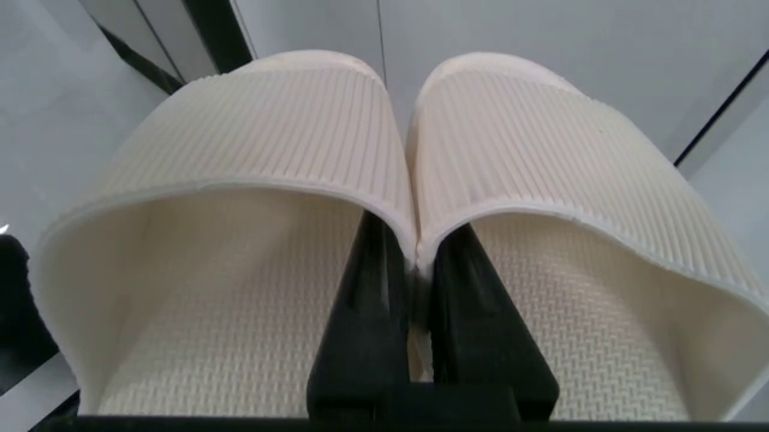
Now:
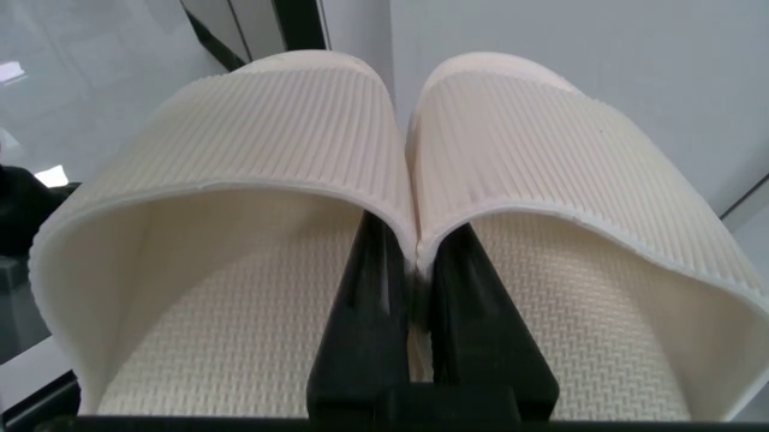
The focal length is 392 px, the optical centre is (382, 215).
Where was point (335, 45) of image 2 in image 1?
[261, 53]
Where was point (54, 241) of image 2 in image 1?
on the gripper
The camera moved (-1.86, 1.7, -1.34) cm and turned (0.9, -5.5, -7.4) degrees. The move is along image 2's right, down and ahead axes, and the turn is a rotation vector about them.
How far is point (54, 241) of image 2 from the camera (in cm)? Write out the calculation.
Same point in image 1: it moves with the camera, so can't triangulate
Depth: about 9.9 cm
